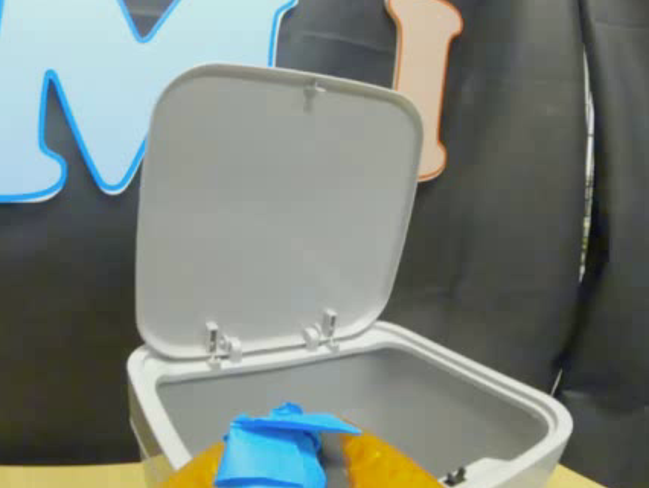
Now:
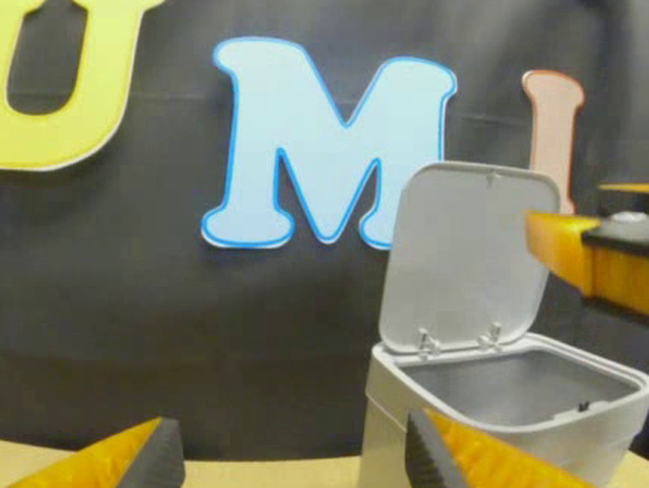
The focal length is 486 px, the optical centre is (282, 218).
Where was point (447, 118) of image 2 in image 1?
[281, 35]
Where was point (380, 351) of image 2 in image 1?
[141, 358]
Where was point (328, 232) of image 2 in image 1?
[113, 179]
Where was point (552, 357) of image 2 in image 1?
[410, 358]
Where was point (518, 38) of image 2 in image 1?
out of view
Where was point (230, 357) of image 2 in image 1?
[5, 345]
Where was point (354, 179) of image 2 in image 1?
[148, 110]
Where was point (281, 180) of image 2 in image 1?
[50, 112]
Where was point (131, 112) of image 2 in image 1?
out of view
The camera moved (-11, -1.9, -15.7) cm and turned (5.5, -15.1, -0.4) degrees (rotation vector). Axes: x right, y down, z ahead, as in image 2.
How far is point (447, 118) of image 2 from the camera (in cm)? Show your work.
Same point in image 1: (281, 35)
Lens distortion: too large to triangulate
Estimated depth ≈ 72.4 cm
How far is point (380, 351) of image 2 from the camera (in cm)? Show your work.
Same point in image 1: (141, 358)
Lens distortion: too large to triangulate
Estimated depth ≈ 45.2 cm
